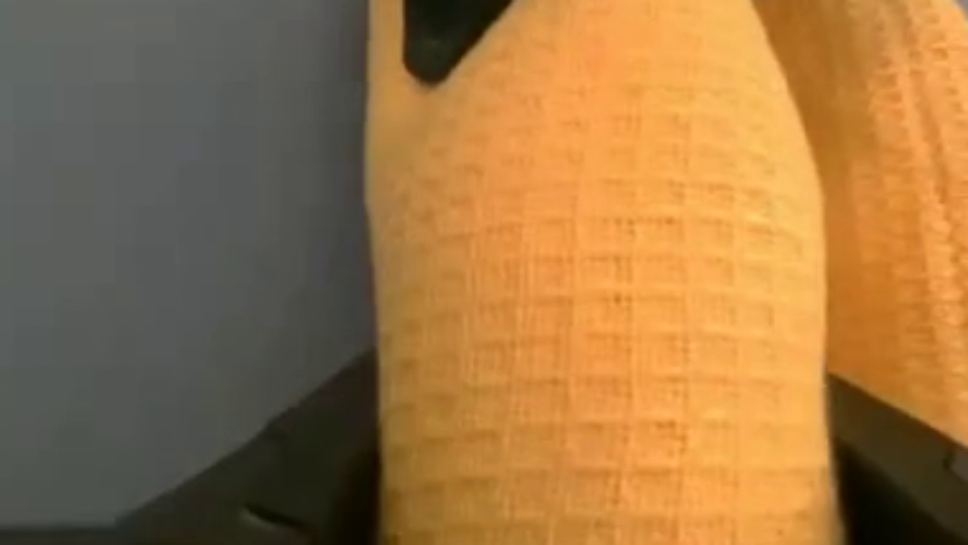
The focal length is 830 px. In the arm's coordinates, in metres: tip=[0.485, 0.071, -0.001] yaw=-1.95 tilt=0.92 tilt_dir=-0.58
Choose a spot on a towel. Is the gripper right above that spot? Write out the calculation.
Towel: pixel (579, 268)
Spot straight below the gripper: (583, 358)
Error right in the picture ≈ -0.015 m
Error up in the picture ≈ -0.008 m, after correcting for the viewing angle (in raw pixels, the point is above the landing spot)
Picture right, in the arm's axes = (cos(yaw), sin(yaw)) = (cos(-1.95), sin(-1.95)) = (-0.370, -0.929)
Picture up, in the arm's axes = (-sin(yaw), cos(yaw)) = (0.929, -0.370)
Move = error right × picture right + error up × picture up = -0.015 × (-0.370, -0.929) + (-0.008) × (0.929, -0.370) = (-0.002, 0.017) m
Target = tip + move = (0.485, 0.071) + (-0.002, 0.017) = (0.483, 0.088) m
Length of the move = √((-0.002)² + 0.017²) = 0.017 m
Lined up (within 0.02 m)? 0.017 < 0.02, so yes
